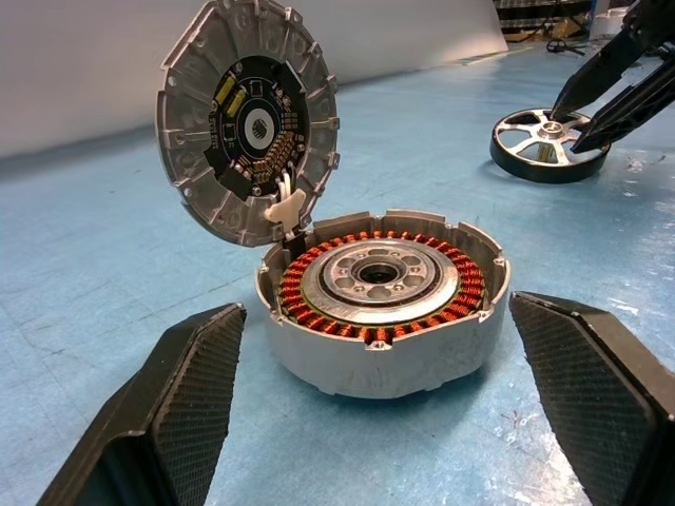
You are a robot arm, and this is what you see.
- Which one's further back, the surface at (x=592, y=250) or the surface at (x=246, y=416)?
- Farther: the surface at (x=592, y=250)
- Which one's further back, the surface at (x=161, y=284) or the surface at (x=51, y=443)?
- Farther: the surface at (x=161, y=284)
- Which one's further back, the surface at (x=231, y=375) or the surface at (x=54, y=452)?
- Farther: the surface at (x=54, y=452)
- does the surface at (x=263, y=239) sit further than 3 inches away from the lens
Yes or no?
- yes
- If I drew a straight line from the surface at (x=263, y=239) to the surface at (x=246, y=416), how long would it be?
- I'd say 2.7 inches.
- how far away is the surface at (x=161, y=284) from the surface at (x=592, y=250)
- Around 8.9 inches.
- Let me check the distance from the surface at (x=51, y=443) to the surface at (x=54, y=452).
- 0.2 inches
